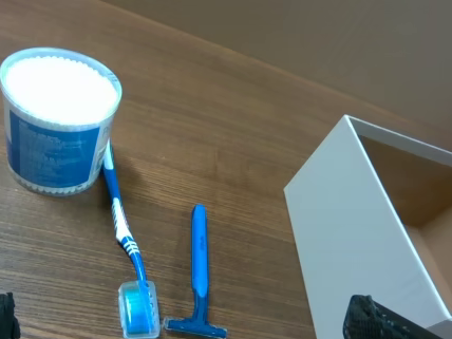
Is a leftward sweep from the image centre the one that risks meeting the white-lidded blue jar?
A. no B. yes
B
For a person standing where the camera is and facing the same way, which hand, right or left, is nearer to the white-lidded blue jar?
A. left B. right
A
